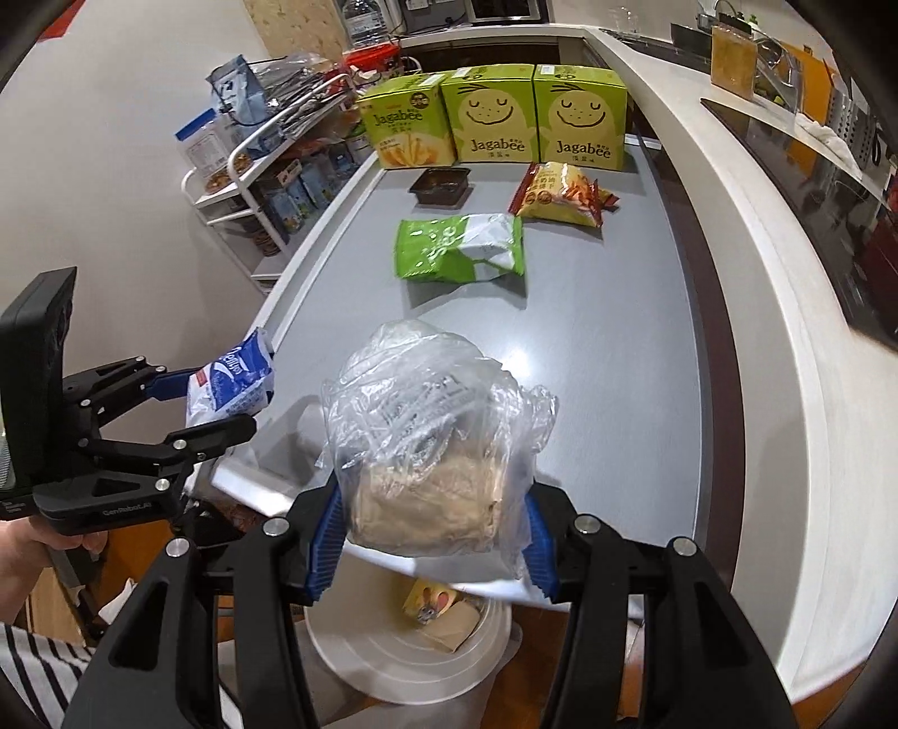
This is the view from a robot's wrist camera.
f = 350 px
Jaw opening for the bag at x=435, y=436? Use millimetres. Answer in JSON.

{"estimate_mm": 70}

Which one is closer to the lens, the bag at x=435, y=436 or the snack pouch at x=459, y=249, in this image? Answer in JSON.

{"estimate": "bag"}

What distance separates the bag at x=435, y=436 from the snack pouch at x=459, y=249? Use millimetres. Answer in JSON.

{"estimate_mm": 190}

